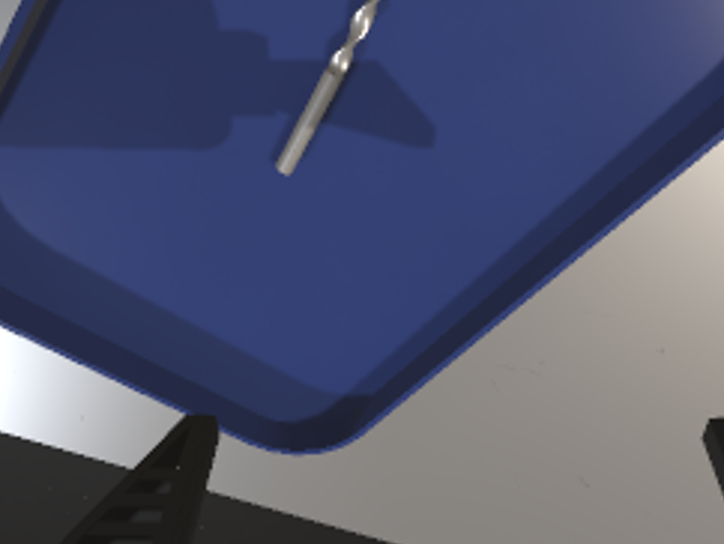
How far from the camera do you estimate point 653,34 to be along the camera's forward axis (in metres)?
0.178

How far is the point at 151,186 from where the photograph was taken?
21.6 cm

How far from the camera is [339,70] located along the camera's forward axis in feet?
0.612

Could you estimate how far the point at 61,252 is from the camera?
0.762 feet

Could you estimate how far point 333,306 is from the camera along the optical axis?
9.38 inches

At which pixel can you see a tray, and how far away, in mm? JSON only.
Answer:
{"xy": [444, 118], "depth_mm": 196}

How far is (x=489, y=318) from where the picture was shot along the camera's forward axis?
0.734 feet

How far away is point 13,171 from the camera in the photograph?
0.216 m

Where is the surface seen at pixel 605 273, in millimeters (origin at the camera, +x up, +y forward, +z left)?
(-1, 227, -76)

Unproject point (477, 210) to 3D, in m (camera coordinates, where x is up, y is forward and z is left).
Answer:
(0.017, 0.212, -0.034)

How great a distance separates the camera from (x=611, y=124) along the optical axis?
0.193 metres
